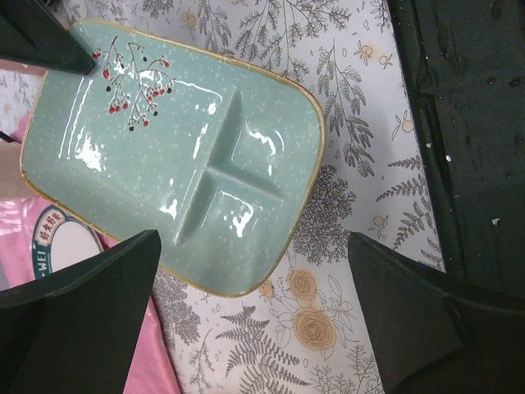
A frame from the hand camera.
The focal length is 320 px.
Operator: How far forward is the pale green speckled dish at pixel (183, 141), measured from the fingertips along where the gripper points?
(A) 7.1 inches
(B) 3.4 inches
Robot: (B)
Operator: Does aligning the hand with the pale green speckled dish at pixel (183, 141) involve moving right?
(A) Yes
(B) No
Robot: (B)
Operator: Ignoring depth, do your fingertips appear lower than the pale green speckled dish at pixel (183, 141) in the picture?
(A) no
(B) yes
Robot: (B)
